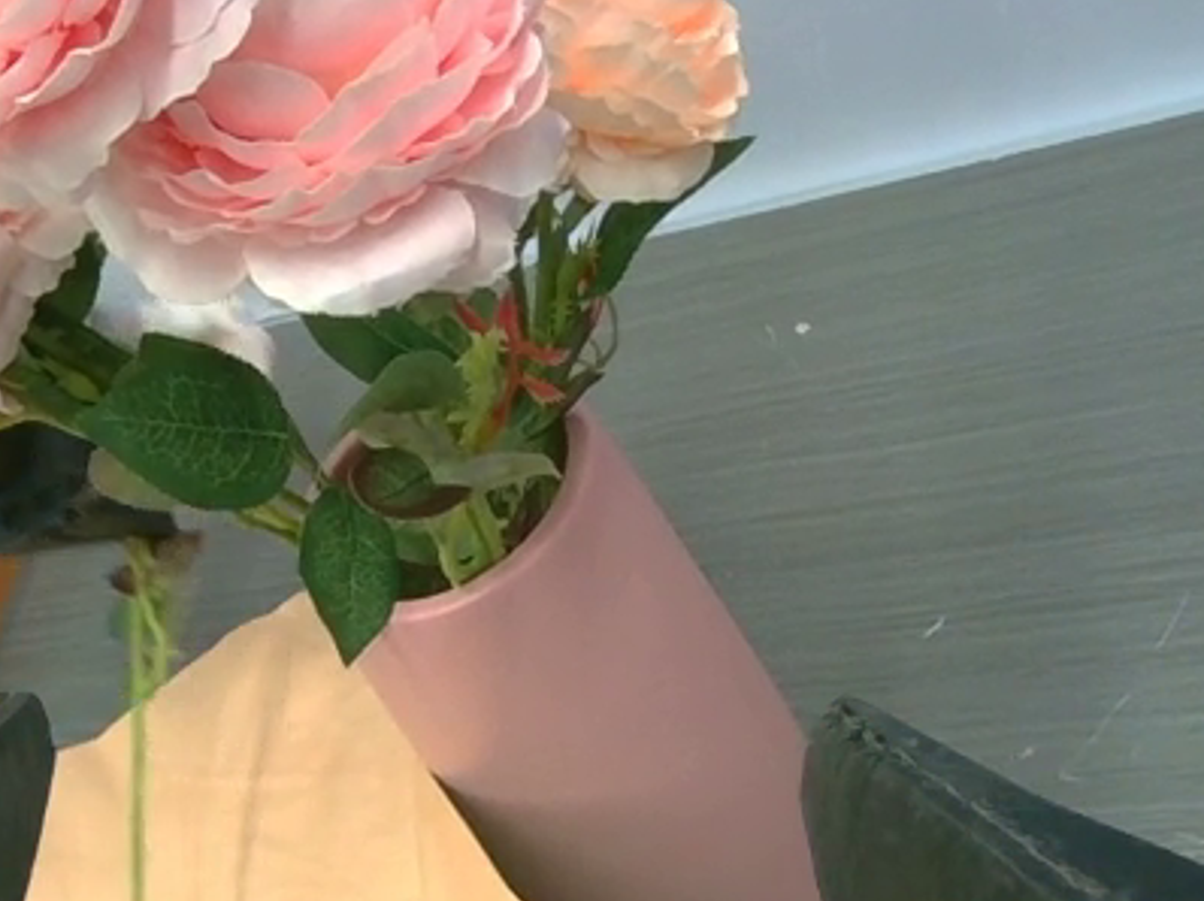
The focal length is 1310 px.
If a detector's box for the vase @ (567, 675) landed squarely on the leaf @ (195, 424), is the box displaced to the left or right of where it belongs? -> left
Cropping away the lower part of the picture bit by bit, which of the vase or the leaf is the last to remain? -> the leaf
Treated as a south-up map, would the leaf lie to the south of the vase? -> yes
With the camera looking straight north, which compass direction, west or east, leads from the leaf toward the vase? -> east
